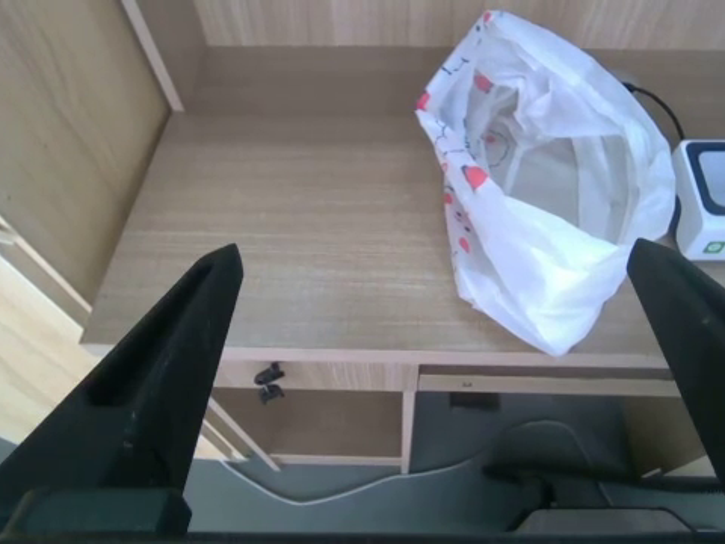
the point at column 490, row 315 camera range (inches)	17.0
camera-to-point at column 476, row 132 distance (inches)	21.9
the point at column 452, row 443 depth value (inches)	41.6
which farther the point at column 11, row 408 vs the point at column 106, row 108	point at column 11, row 408
viewer distance to the point at column 133, row 346 (inches)	3.7
straight-line distance the point at column 106, row 108 to the point at column 452, row 443 (inches)	34.6
true distance the point at column 204, row 114 to the point at column 490, row 315 (inches)	16.9
sensor-to-point at column 204, row 114 distance (inches)	24.8
